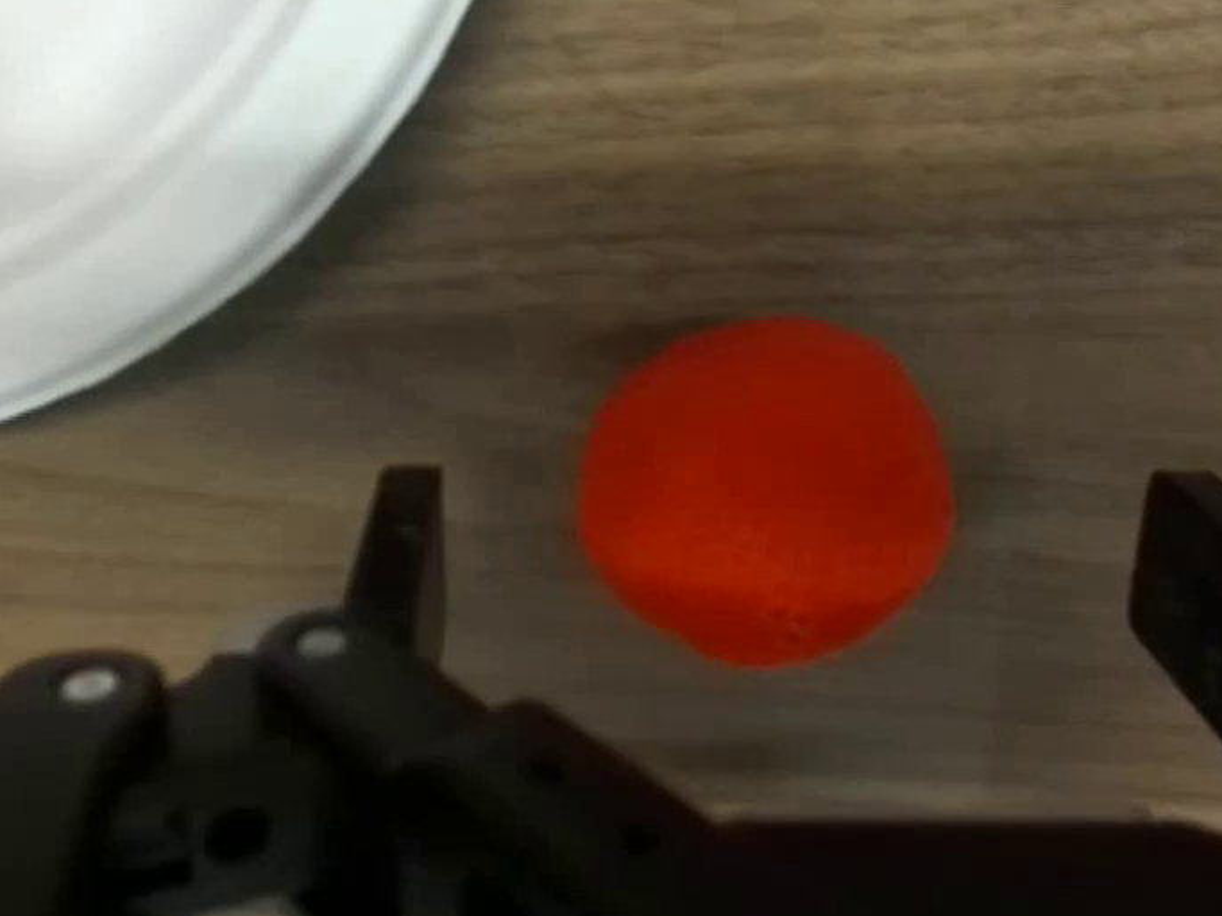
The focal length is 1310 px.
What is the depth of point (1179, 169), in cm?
17.5
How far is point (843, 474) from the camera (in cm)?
14.6
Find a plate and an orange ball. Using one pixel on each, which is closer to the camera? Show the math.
Plate: at (113, 24), depth ≈ 16.6 cm
Orange ball: at (768, 487), depth ≈ 14.3 cm
Depths: 14.3 < 16.6
Answer: orange ball
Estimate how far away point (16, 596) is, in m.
0.20
